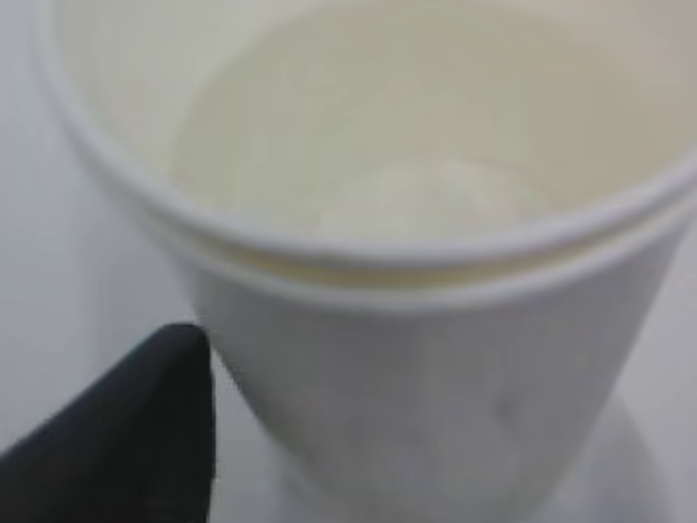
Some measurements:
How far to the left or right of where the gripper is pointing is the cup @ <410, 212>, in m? Around 0.009 meters to the left.
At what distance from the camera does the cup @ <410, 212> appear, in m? Estimated at 0.163 meters.
